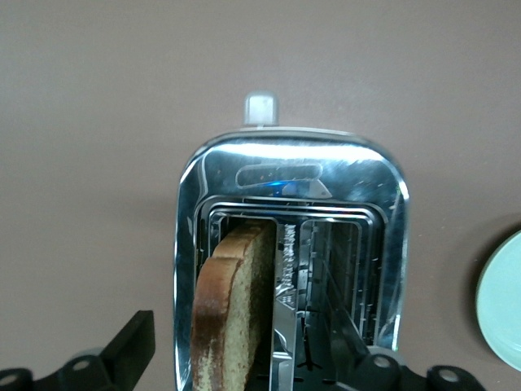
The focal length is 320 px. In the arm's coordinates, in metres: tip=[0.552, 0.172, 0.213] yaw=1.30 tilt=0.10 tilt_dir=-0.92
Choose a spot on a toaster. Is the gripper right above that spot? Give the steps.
Toaster: at (331, 191)
Spot straight below the gripper: (249, 288)
Error right in the image ≈ 0.052 m
Error up in the image ≈ 0.061 m
Image right, in the arm's axes = (cos(yaw), sin(yaw)) = (cos(1.30), sin(1.30)) = (0.267, 0.964)
Image up, in the arm's axes = (-sin(yaw), cos(yaw)) = (-0.964, 0.267)
Move = error right · image right + error up · image up = 0.052 · (0.267, 0.964) + 0.061 · (-0.964, 0.267) = (-0.045, 0.066) m
New position = tip + move = (0.552, 0.172) + (-0.045, 0.066) = (0.507, 0.238) m
Length of the move = √((-0.045)² + 0.066²) = 0.080 m
Lined up (within 0.02 m)? 0.080 ≥ 0.02, so no
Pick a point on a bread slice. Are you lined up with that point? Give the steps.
Bread slice: at (234, 288)
Spot straight below the gripper: (249, 288)
Error right in the image ≈ -0.006 m
Error up in the image ≈ 0.011 m
Image right, in the arm's axes = (cos(yaw), sin(yaw)) = (cos(1.30), sin(1.30)) = (0.267, 0.964)
Image up, in the arm's axes = (-sin(yaw), cos(yaw)) = (-0.964, 0.267)
Move = error right · image right + error up · image up = -0.006 · (0.267, 0.964) + 0.011 · (-0.964, 0.267) = (-0.012, -0.003) m
New position = tip + move = (0.552, 0.172) + (-0.012, -0.003) = (0.540, 0.169) m
Length of the move = √((-0.012)² + (-0.003)²) = 0.012 m
Lined up (within 0.02 m)? 0.012 < 0.02, so yes
